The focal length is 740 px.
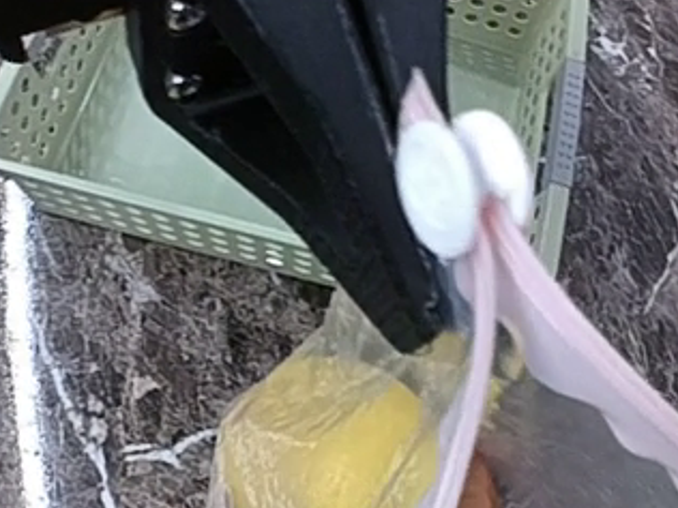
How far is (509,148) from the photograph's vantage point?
8.2 centimetres

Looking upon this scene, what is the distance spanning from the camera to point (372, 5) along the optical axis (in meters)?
0.097

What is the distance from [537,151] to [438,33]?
310mm

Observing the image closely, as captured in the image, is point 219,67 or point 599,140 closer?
point 219,67

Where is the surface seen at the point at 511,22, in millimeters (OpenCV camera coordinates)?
(109, -148, 445)

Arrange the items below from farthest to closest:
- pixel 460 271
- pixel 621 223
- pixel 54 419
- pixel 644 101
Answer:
pixel 644 101, pixel 621 223, pixel 54 419, pixel 460 271

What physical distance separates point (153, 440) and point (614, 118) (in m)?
0.353

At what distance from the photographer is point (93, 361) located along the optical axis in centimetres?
38.6

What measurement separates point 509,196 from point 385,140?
0.021 m

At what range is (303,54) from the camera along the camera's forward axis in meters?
0.094

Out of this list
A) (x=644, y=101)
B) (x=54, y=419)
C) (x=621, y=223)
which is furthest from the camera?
(x=644, y=101)

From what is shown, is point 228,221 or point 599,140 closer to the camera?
point 228,221

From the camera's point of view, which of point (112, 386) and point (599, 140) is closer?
point (112, 386)

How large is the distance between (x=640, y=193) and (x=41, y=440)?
39.2 centimetres

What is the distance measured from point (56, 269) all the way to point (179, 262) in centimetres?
7.2

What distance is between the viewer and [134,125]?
0.429 m

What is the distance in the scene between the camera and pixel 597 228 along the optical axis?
437 mm

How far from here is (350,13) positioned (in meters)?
0.098

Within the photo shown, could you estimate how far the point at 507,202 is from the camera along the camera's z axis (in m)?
0.083

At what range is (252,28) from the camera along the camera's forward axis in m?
0.093

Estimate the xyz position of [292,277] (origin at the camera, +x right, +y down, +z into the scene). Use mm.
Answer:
(-26, 13, 407)

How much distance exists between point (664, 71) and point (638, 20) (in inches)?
1.80

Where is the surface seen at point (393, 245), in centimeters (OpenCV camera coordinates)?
(0.7, -0.1, 10.0)
